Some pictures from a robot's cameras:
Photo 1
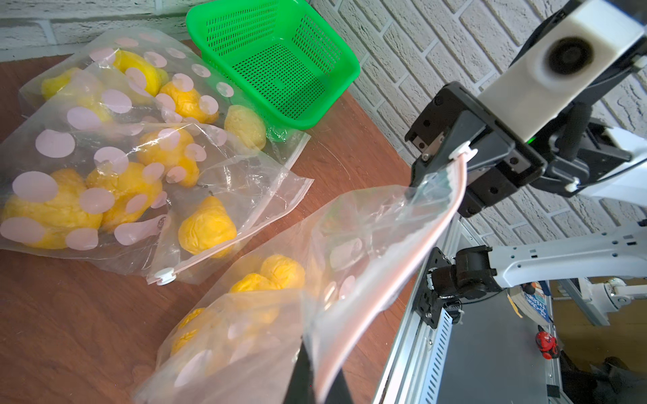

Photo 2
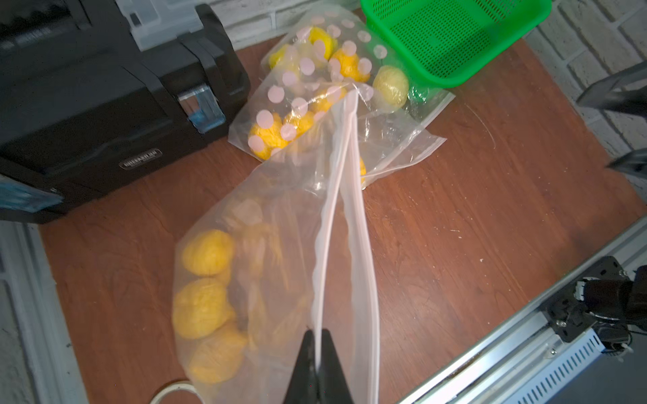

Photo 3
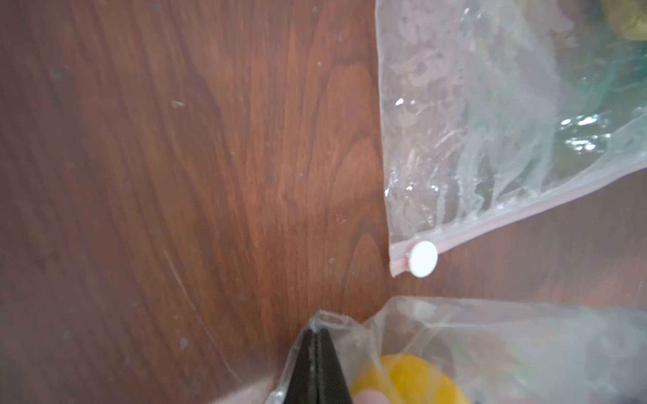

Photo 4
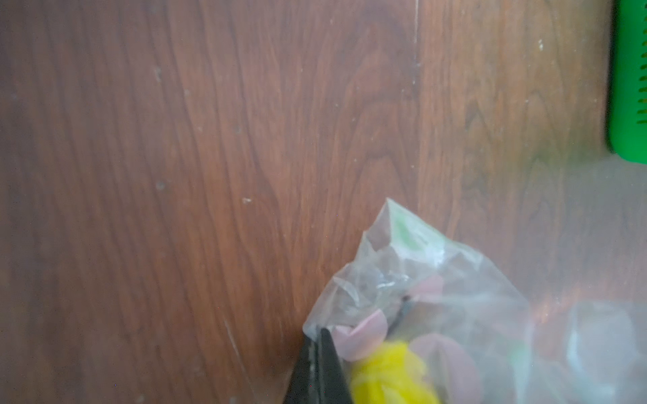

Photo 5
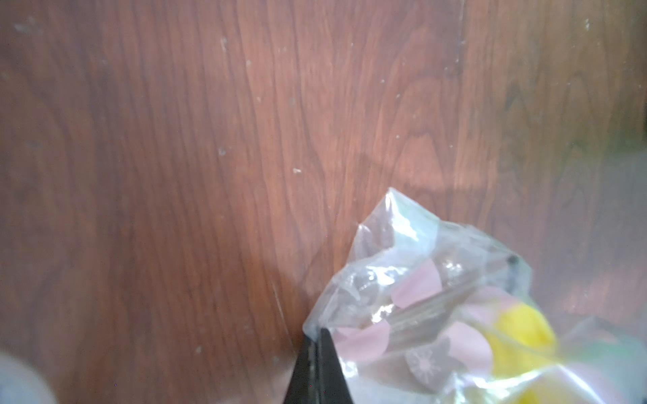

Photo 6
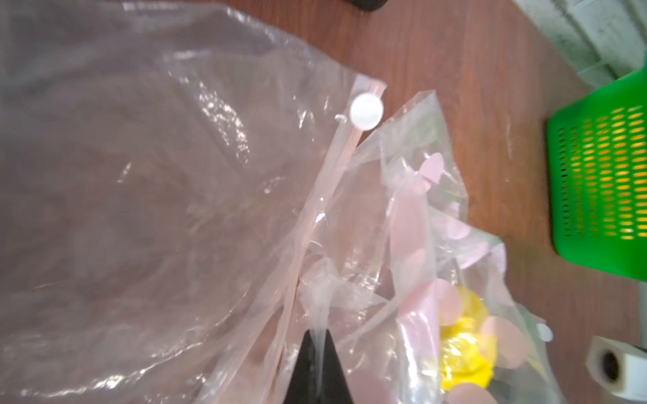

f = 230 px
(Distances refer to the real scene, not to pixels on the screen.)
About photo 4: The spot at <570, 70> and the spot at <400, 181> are 16 cm apart.
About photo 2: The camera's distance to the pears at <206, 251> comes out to 33 cm.
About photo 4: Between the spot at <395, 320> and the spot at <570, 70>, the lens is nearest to the spot at <395, 320>.
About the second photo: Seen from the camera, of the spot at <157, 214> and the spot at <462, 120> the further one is the spot at <462, 120>.
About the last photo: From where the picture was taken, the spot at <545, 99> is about 32 cm away.
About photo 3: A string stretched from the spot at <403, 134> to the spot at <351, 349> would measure 9 cm.
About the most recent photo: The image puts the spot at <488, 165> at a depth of 25 cm.
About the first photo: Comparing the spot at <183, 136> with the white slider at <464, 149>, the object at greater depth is the spot at <183, 136>.
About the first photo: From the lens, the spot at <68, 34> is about 36 cm away.
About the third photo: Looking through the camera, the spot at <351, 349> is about 11 cm away.
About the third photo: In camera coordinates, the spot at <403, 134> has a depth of 10 cm.
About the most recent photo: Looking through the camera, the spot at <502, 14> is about 28 cm away.
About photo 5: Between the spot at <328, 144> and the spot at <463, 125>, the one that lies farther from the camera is the spot at <463, 125>.
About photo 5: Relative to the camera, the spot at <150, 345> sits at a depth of 8 cm.
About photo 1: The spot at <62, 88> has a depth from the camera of 24 cm.
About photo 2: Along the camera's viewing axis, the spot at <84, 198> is 38 cm out.
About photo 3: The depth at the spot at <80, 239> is 6 cm.
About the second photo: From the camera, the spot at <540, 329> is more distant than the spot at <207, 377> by 12 cm.
